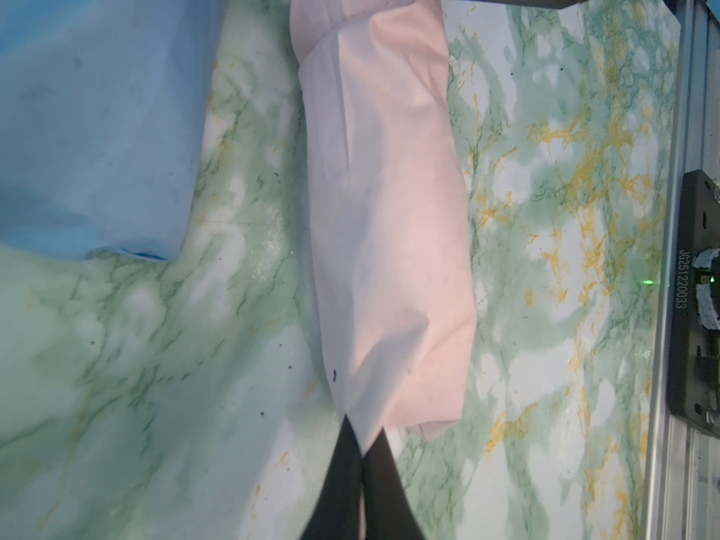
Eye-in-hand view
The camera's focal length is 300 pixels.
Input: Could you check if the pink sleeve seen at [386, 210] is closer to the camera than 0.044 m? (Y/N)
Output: N
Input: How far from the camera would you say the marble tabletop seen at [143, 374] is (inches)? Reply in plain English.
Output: The camera is separated from the marble tabletop seen at [143, 374] by 4.0 in.
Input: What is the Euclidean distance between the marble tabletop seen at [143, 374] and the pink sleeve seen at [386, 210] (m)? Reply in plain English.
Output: The actual distance between the marble tabletop seen at [143, 374] and the pink sleeve seen at [386, 210] is close to 0.094 m.
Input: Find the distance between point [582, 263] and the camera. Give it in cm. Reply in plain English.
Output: The distance from the camera to point [582, 263] is 20.0 cm.
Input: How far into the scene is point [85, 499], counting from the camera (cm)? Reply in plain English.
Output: The depth of point [85, 499] is 9.3 cm.
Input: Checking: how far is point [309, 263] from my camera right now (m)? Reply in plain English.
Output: Point [309, 263] appears at a camera distance of 0.127 m.
